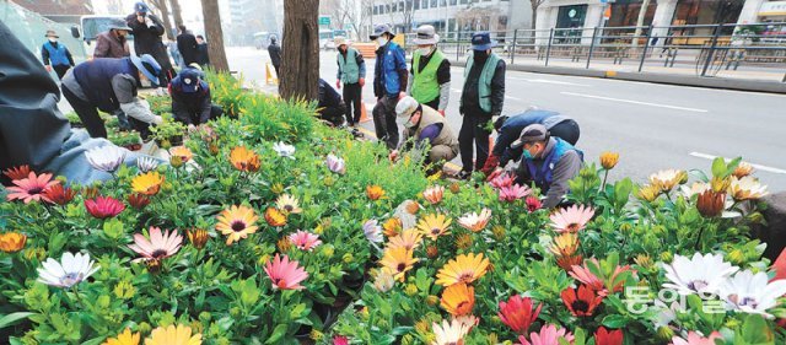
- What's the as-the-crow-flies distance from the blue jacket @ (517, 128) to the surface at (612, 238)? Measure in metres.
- I get 2.49 m.
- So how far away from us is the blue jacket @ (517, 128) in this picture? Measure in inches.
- I'd estimate 172 in.
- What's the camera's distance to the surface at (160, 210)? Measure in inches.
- It's about 91 in away.
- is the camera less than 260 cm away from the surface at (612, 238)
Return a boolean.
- true
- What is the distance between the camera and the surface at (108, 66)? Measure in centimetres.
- Close to 513 cm.
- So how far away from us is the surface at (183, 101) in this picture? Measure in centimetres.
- Estimated at 548 cm.
